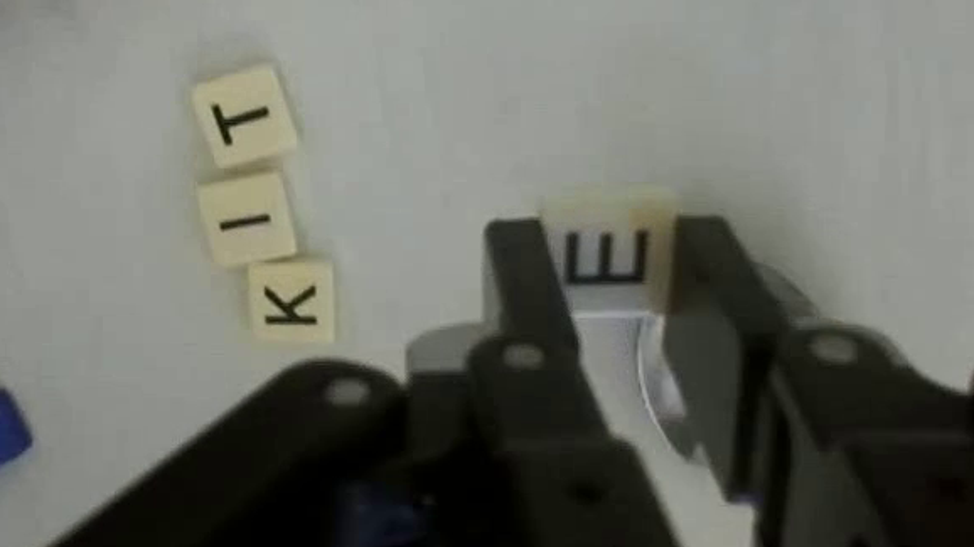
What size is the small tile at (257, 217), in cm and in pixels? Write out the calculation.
True span: about 1.8 cm
Opposite edges: (205, 229), (289, 211)
Apparent span = sqrt((289 - 205)^2 + (229 - 211)^2) = 86 px
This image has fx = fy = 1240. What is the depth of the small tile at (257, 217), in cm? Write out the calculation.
Distance = focal length * true span / apparent span = 1240 * 1.8 / 86 = 26.0 cm
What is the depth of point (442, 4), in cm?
24.8
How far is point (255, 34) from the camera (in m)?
0.253
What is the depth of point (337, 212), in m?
0.262
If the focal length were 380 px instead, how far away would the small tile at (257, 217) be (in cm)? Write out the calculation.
Distance = focal length * true span / apparent span = 380 * 1.8 / 86 = 8.0 cm
